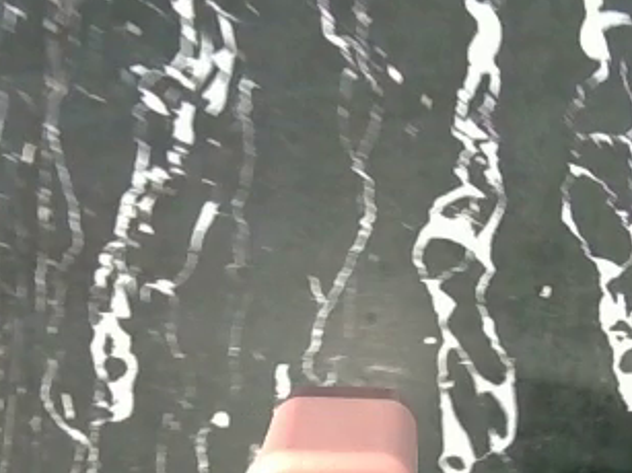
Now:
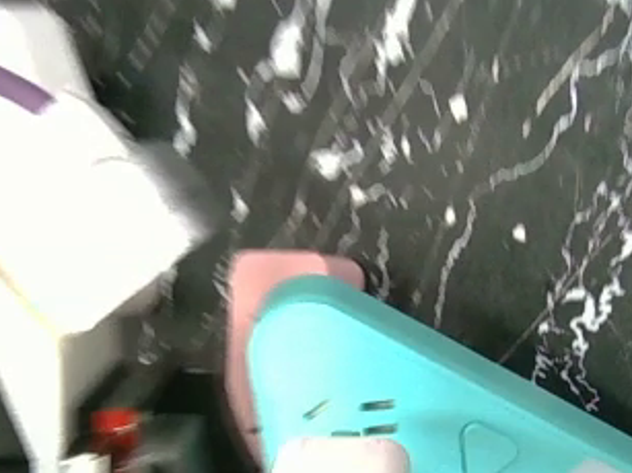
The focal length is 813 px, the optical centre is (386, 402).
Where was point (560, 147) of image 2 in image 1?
out of view
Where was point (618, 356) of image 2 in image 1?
out of view
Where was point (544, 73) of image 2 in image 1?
out of view
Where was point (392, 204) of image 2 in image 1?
out of view
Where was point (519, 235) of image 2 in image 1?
out of view
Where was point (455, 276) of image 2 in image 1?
out of view
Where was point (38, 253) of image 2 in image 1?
out of view
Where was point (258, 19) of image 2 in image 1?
out of view
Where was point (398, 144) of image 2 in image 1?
out of view
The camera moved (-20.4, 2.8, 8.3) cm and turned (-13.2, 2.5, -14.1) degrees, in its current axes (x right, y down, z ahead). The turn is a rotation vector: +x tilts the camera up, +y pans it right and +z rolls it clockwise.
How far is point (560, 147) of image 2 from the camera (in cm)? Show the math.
Match in image 1: out of view, so can't triangulate
Depth ≈ 25.8 cm
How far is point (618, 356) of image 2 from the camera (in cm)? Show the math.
Match in image 1: out of view, so can't triangulate
Depth ≈ 25.4 cm
